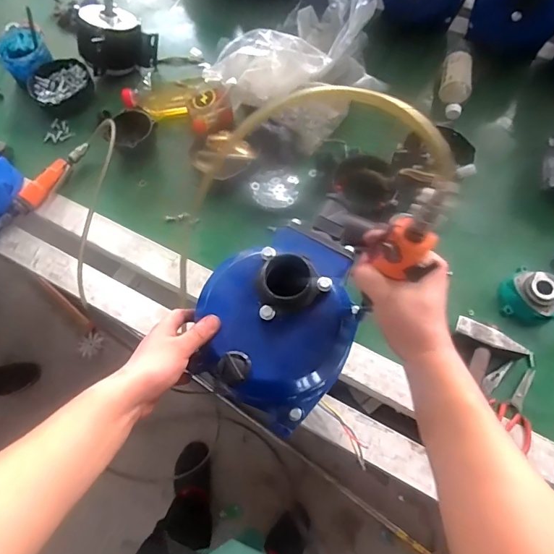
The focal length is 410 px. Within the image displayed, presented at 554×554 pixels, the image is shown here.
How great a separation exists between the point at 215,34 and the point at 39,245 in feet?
2.788

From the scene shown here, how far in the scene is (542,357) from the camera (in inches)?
28.12

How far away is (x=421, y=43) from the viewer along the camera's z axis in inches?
40.16

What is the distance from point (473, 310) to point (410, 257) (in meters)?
0.468

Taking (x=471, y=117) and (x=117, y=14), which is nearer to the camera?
(x=117, y=14)

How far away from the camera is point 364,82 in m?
0.885

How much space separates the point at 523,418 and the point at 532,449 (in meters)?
0.047

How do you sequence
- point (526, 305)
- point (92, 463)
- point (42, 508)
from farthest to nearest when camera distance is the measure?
point (526, 305)
point (92, 463)
point (42, 508)

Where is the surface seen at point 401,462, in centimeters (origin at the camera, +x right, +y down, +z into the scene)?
(19.3, 29.1, 65.7)

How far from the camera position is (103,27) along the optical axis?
0.899 m

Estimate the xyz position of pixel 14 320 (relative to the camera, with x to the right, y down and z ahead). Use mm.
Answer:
(-1005, 164, 1549)

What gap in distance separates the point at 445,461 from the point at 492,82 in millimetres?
999

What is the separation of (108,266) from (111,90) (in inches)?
17.83

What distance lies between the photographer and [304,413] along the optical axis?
0.541 metres

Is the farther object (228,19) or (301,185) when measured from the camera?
(228,19)

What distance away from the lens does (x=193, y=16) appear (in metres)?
1.207

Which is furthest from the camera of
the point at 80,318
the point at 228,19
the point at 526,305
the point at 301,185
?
the point at 80,318

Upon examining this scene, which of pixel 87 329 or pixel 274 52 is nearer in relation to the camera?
pixel 274 52

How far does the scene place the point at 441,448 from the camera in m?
0.371

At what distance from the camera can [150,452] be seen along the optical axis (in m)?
1.300

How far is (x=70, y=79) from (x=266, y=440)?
1217 mm

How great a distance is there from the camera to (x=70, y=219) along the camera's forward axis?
868mm

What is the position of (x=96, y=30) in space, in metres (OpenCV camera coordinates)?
(-0.395, -0.537, 0.879)
